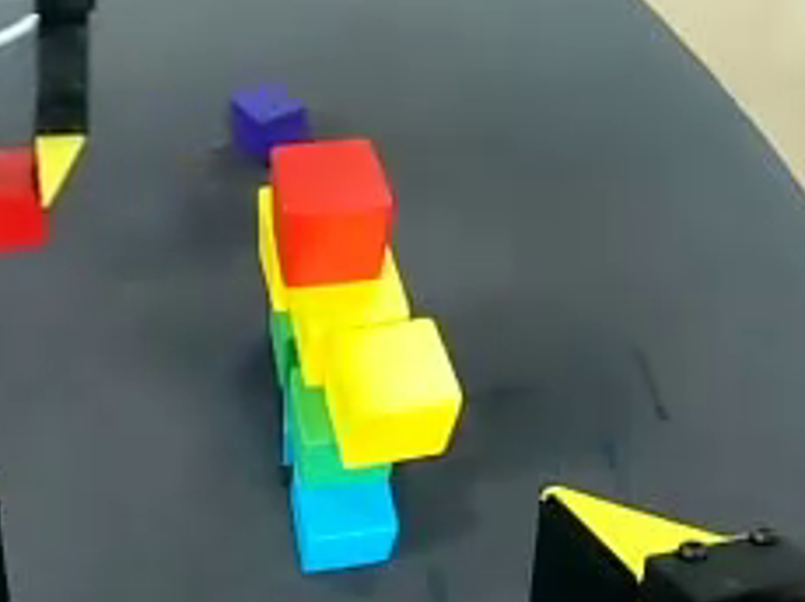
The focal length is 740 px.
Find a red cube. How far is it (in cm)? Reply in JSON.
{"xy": [330, 194], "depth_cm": 20.3}
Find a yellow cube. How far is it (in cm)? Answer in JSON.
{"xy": [393, 390], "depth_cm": 19.2}
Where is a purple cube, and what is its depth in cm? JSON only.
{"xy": [267, 117], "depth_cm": 38.3}
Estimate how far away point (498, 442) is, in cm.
27.7
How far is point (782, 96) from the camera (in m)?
1.969
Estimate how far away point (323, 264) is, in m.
0.210
